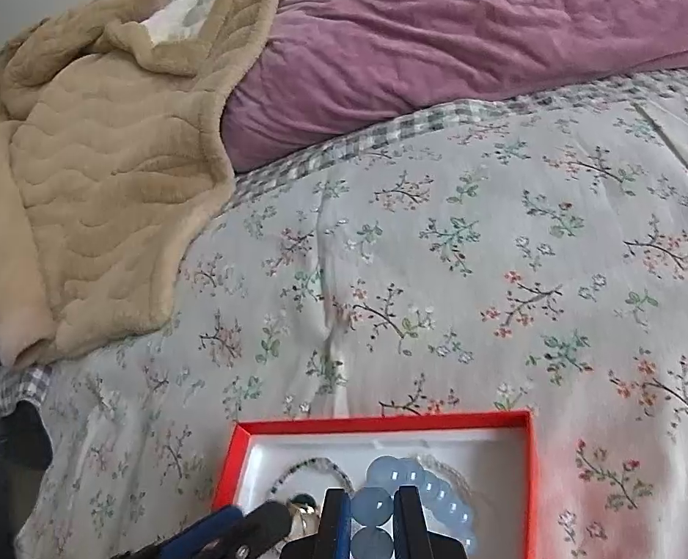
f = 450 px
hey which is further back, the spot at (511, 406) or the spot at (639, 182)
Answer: The spot at (639, 182).
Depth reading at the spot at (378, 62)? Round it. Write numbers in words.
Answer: Fifty-two centimetres.
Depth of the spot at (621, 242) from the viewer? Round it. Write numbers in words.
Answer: Twenty-nine centimetres.
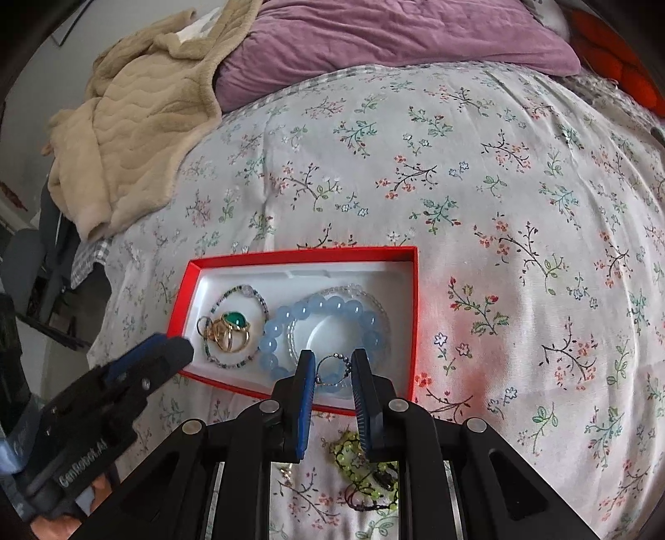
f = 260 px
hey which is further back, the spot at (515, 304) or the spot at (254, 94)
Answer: The spot at (254, 94).
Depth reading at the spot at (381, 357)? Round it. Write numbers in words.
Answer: Fourteen centimetres.
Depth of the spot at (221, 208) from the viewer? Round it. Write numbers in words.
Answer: Twenty-nine centimetres.
